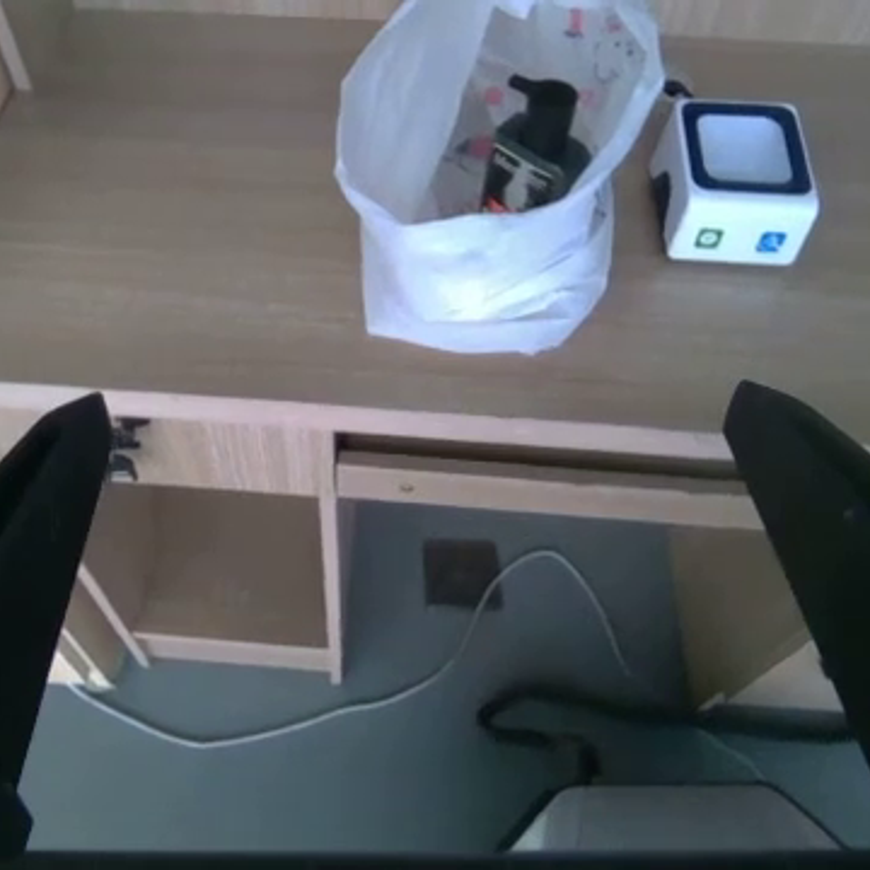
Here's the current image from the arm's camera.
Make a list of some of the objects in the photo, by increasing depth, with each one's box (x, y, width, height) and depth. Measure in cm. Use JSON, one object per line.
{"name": "black pump bottle", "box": [481, 75, 111, 138], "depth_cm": 50.1}
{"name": "white plastic bag", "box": [336, 0, 326, 353], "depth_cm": 57.5}

